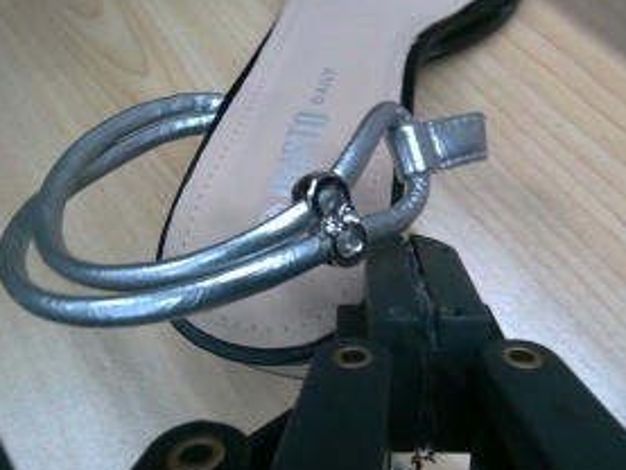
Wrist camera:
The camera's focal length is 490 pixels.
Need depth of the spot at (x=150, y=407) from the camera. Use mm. ~150 millimetres
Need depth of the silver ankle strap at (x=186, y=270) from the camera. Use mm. ~85 millimetres
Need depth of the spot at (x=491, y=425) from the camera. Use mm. ~64 millimetres
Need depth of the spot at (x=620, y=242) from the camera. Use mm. ~150 millimetres
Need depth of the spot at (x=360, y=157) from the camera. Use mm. ~97 millimetres
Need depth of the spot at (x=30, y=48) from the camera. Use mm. ~210 millimetres
